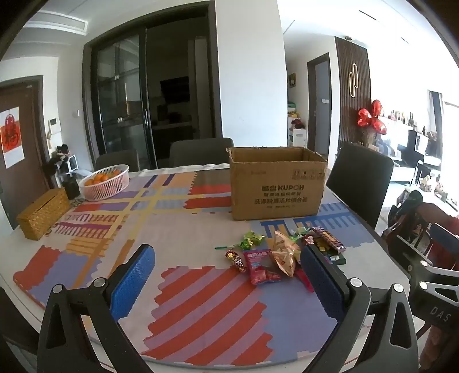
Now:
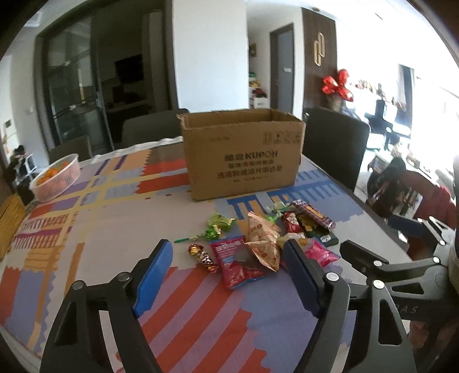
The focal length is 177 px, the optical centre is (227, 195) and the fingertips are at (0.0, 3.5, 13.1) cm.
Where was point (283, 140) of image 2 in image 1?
[308, 176]
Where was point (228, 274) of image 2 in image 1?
[253, 274]
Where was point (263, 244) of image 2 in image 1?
[283, 254]
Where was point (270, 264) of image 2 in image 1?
[286, 270]
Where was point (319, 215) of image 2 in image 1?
[332, 239]
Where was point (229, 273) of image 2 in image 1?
[255, 274]
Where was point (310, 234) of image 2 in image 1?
[323, 253]
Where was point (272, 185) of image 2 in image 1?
[298, 213]
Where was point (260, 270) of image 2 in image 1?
[278, 275]
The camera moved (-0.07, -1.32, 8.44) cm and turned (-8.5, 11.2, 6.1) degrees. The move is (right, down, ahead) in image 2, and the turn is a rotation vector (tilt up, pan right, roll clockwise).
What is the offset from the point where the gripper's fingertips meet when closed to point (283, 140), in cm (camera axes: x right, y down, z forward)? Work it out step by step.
In image 1: (308, 176)
Lens distortion: too large to triangulate
Estimated depth ≈ 30.8 cm
Right of the camera ≈ 10.4 cm
Down from the camera ≈ -10.3 cm
Offset = (right, down, depth) - fingertips = (10.4, -10.3, 30.8) - (0.0, 3.5, 13.1) = (10.4, -13.8, 17.7) cm
Between the fingers? no
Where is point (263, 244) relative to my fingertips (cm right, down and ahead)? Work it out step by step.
In image 1: (283, 254)
Lens distortion: too large to triangulate
Estimated depth ≈ 21.4 cm
Right of the camera ≈ 4.5 cm
Down from the camera ≈ 6.2 cm
Offset = (right, down, depth) - fingertips = (4.5, 6.2, 21.4) - (0.0, 3.5, 13.1) = (4.5, 2.7, 8.3) cm
Between the fingers? no
